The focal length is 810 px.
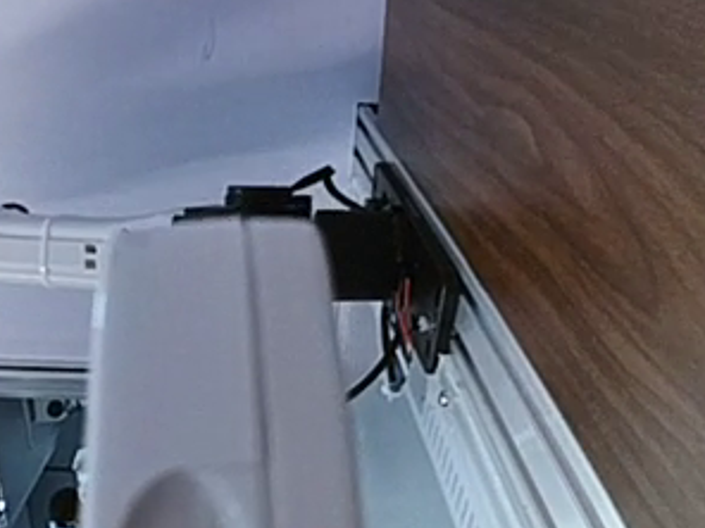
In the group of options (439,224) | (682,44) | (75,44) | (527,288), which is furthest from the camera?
(75,44)

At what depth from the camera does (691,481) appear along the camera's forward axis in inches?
9.33

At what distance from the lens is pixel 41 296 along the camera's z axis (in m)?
0.760

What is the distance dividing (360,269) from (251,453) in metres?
0.467

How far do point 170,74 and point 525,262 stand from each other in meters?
0.410

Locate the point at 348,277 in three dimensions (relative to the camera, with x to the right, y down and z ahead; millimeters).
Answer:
(-2, 9, 534)

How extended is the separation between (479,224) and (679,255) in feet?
0.621

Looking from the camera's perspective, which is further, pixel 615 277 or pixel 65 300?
pixel 65 300

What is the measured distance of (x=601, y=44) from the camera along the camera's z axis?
0.970ft

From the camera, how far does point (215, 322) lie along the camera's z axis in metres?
0.074

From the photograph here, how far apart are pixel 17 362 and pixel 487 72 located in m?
0.595

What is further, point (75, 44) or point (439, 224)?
point (75, 44)

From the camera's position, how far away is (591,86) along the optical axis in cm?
30.5

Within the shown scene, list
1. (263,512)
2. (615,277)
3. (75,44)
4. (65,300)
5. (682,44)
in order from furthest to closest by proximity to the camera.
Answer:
(65,300) → (75,44) → (615,277) → (682,44) → (263,512)

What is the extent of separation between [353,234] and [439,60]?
0.415ft

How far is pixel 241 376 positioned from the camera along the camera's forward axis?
7.1cm

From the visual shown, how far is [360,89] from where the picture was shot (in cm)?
69.6

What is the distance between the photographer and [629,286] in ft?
0.924

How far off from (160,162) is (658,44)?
0.527 m

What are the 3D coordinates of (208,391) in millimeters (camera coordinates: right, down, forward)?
(-12, 11, 69)

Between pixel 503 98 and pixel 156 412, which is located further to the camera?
pixel 503 98

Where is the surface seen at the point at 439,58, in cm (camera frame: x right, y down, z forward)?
(5.6, -12.7, 49.5)

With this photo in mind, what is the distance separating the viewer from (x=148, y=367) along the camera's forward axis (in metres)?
0.069
